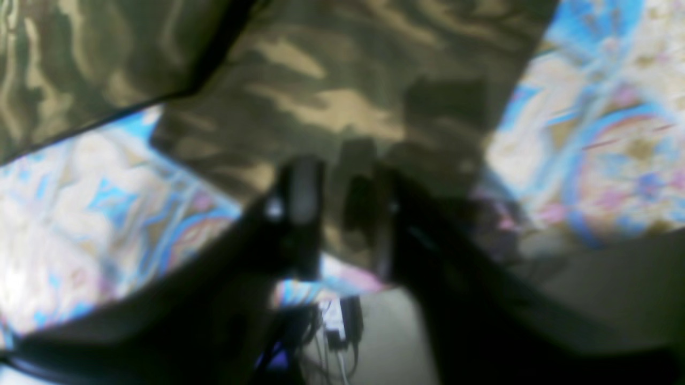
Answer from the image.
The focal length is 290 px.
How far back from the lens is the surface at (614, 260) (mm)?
Its depth is about 145 millimetres.

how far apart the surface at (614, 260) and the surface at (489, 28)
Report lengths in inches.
About 5.2 inches apart.

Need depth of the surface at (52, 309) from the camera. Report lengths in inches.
I'd estimate 7.4 inches.

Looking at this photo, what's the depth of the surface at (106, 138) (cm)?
It's 17.0 centimetres away.

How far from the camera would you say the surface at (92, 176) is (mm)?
174 millimetres, roughly.

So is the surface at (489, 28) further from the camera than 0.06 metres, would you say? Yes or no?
yes

